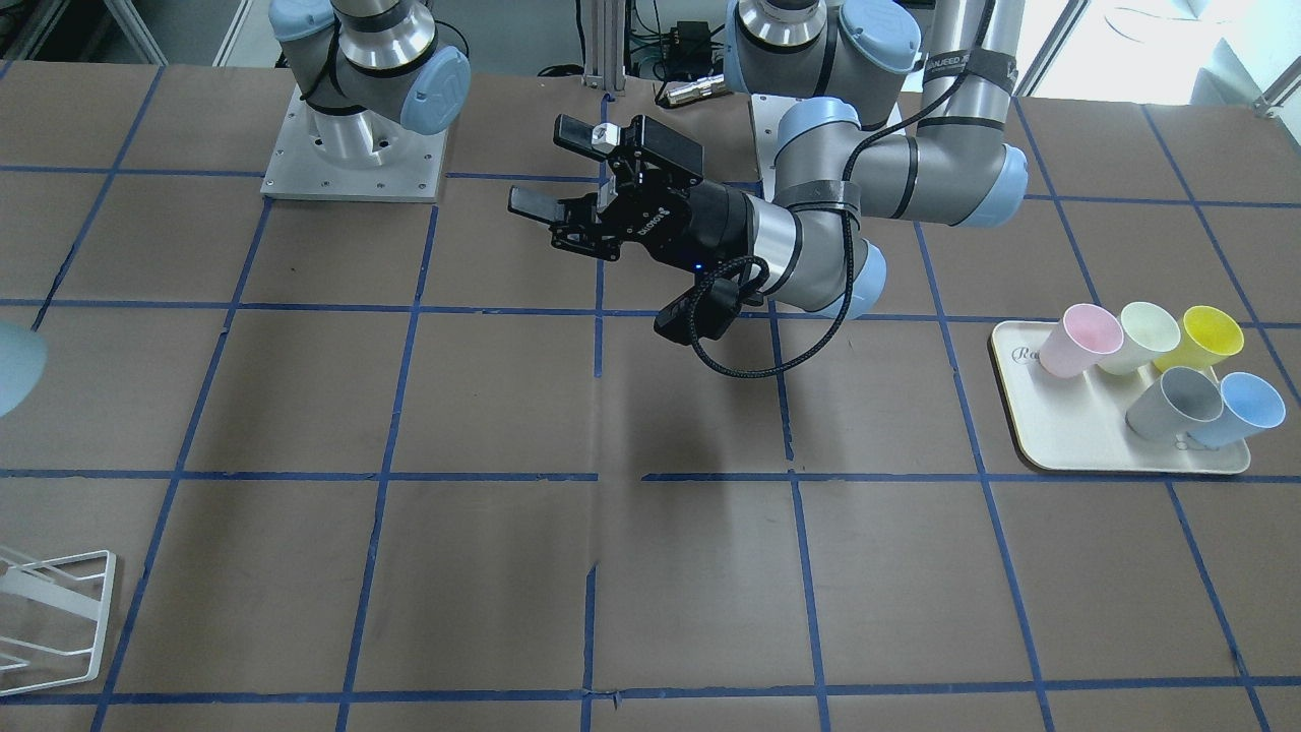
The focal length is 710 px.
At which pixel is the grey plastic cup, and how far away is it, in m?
(1172, 406), 0.862 m
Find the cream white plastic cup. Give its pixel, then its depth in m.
(1149, 331), 0.929 m
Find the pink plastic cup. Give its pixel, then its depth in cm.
(1085, 334), 93.3 cm
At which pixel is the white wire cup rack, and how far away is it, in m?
(79, 586), 0.759 m
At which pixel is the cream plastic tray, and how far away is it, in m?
(1077, 422), 0.913 m
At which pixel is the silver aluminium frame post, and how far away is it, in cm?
(605, 36), 111.1 cm
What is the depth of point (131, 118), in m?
1.11
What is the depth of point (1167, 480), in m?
0.88
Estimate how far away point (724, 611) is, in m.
0.78
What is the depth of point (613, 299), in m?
0.98
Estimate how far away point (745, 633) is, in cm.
77.0
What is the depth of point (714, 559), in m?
0.81
